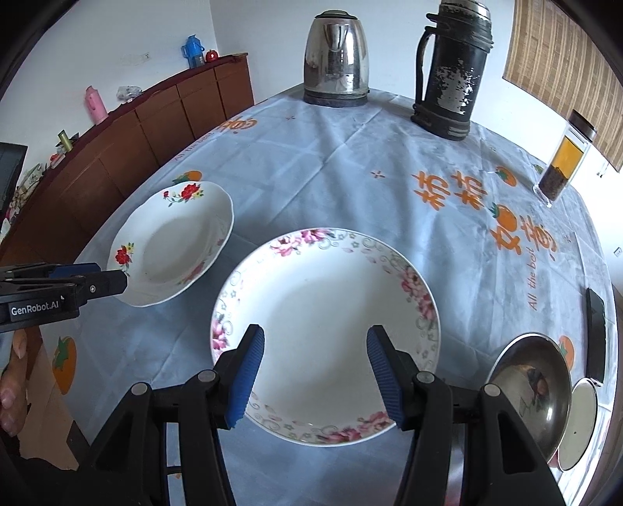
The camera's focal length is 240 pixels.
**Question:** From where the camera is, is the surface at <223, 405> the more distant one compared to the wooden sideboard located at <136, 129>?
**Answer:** No.

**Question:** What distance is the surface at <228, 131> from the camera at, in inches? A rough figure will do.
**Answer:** The surface at <228, 131> sits about 16 inches away.

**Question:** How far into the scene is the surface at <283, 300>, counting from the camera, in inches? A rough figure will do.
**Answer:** Depth: 8 inches.

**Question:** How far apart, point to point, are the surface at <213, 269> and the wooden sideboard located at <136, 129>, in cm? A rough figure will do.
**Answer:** Estimated: 182 centimeters.

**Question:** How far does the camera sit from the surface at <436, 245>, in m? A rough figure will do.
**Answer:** 0.25 meters or so.

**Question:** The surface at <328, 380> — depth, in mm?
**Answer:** 175 millimeters from the camera.

